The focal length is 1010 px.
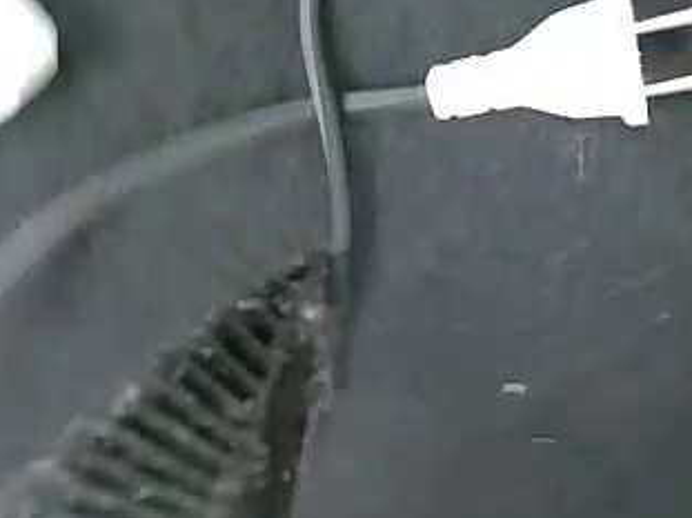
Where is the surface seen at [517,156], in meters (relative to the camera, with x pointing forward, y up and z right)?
(0.191, 0.019, 0.033)

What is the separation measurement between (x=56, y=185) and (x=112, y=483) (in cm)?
12.0

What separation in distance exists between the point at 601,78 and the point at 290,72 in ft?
0.189

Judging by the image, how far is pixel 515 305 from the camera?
0.210m

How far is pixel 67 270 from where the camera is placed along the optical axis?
0.702ft

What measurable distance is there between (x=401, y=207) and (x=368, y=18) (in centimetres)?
4.0

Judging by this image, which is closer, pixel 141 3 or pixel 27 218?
pixel 141 3

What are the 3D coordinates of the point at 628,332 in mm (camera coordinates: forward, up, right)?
(212, -15, 59)

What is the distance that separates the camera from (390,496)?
0.794 ft

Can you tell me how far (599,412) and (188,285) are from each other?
9.3cm

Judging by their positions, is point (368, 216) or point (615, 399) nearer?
point (368, 216)

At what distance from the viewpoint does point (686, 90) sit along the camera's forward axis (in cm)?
18.1

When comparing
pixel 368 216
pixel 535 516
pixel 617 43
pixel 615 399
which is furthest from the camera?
pixel 535 516

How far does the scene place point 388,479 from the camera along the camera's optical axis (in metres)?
0.239

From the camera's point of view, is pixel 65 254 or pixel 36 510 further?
pixel 65 254

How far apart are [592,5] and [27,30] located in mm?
99

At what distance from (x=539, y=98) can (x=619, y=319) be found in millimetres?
54

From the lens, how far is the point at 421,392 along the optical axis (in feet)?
0.736

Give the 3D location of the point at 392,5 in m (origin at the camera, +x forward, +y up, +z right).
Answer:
(0.177, 0.045, 0.008)

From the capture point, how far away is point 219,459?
0.318 ft

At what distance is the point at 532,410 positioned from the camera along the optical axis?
0.225 meters

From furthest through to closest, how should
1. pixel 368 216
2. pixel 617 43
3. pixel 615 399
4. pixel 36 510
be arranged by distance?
pixel 615 399 > pixel 368 216 > pixel 617 43 > pixel 36 510

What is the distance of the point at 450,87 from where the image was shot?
18.5cm
